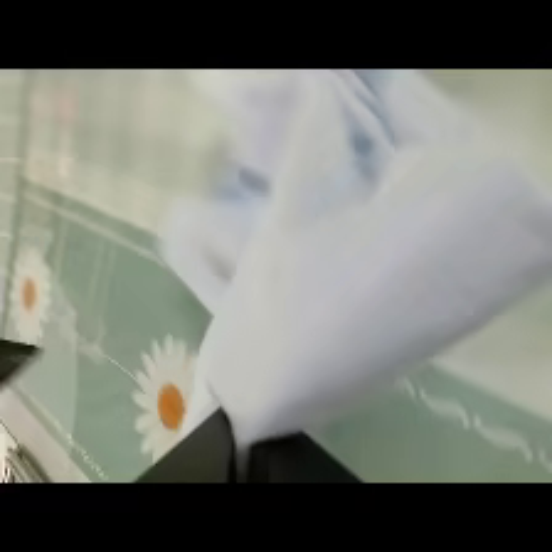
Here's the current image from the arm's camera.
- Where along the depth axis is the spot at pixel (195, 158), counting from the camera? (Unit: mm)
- about 459mm
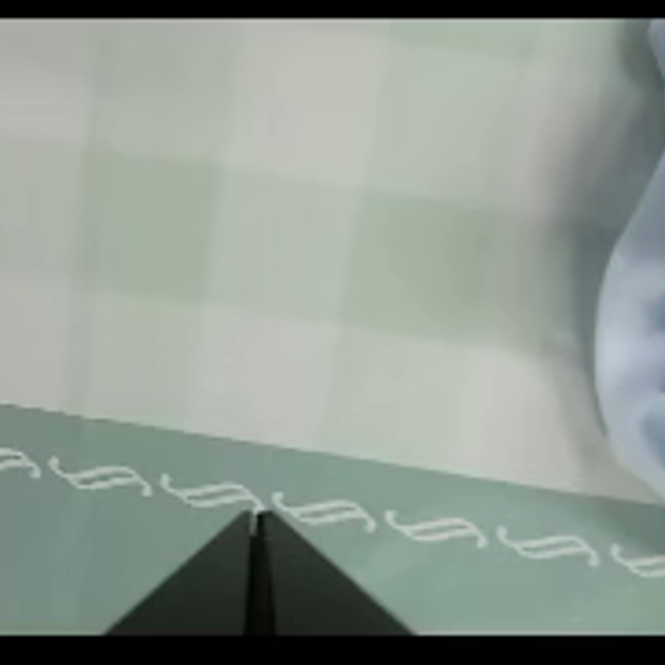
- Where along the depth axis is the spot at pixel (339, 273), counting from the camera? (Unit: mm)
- about 257mm
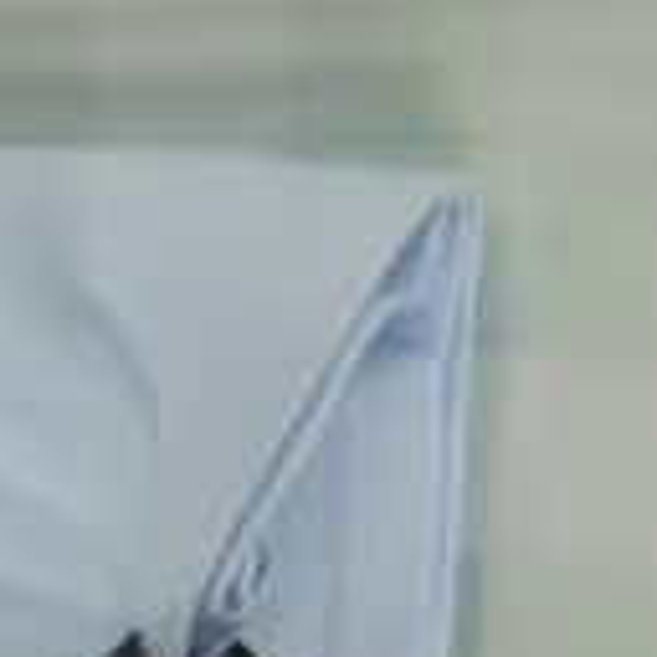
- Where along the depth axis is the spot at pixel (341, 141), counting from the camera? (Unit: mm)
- about 218mm
